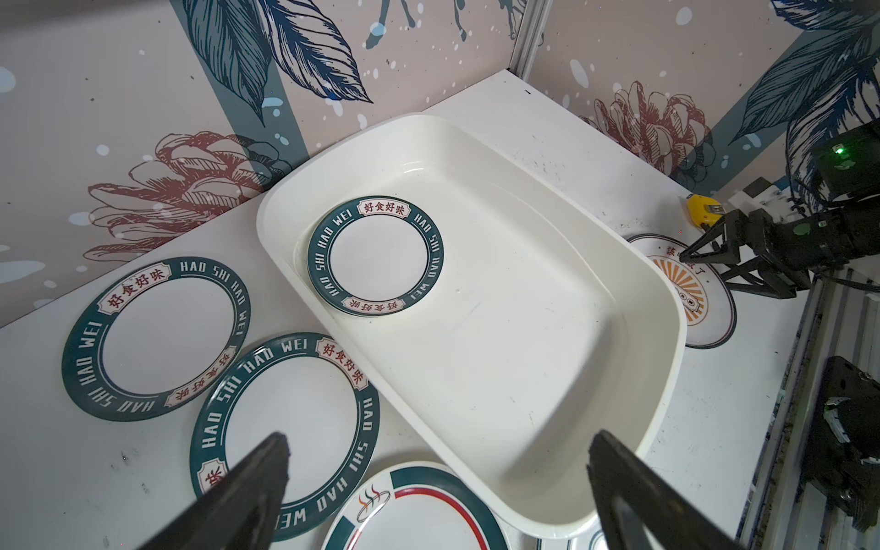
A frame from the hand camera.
The width across the green-rimmed plate at (377, 243) works out to 17.9 cm.
Of the green-rimmed plate at (377, 243) and the lettered plate at (294, 388), the one in front from the camera's view is the lettered plate.
